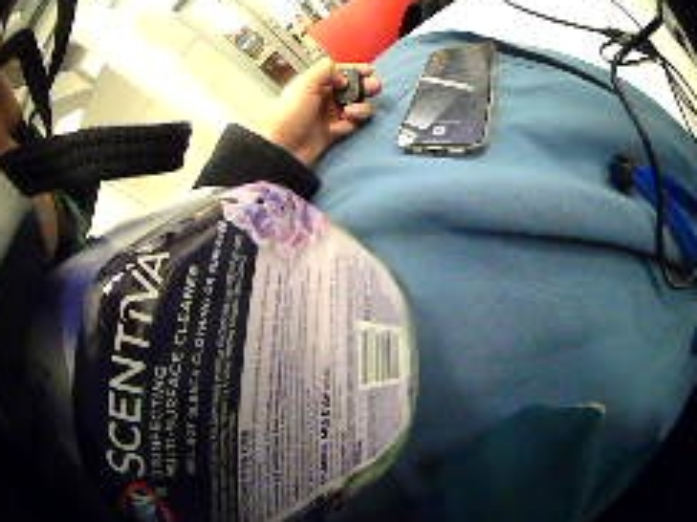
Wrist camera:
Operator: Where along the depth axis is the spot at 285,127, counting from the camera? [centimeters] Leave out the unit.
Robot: 15.3
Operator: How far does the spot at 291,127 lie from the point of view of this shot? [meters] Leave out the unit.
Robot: 0.155
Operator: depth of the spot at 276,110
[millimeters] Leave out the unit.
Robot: 149
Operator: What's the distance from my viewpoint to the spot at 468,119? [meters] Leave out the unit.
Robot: 0.118
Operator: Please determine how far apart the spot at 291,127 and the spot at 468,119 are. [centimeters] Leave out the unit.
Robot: 14.0
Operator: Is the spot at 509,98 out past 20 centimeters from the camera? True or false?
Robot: false
